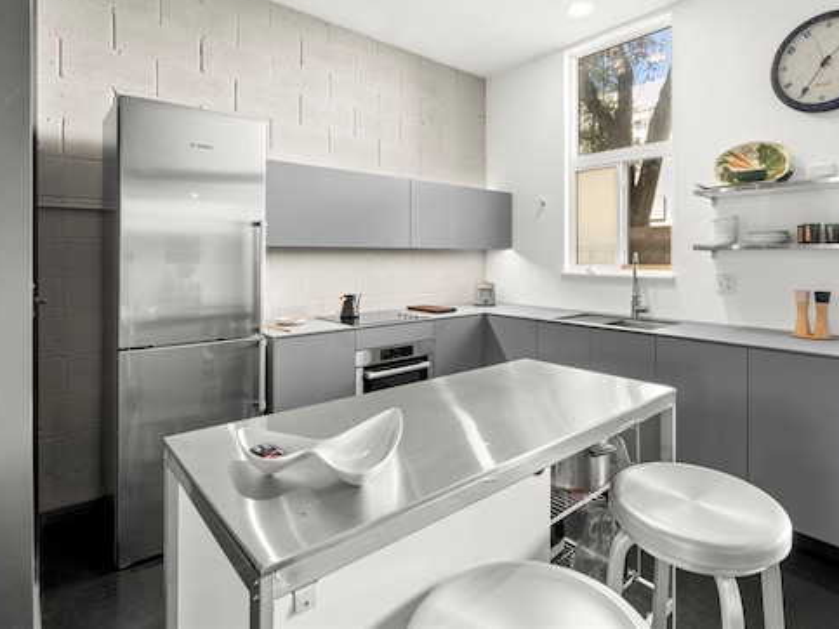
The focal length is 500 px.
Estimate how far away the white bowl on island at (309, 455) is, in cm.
110.5
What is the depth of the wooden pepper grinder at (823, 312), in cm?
262.7
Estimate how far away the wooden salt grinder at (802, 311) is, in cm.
268.4
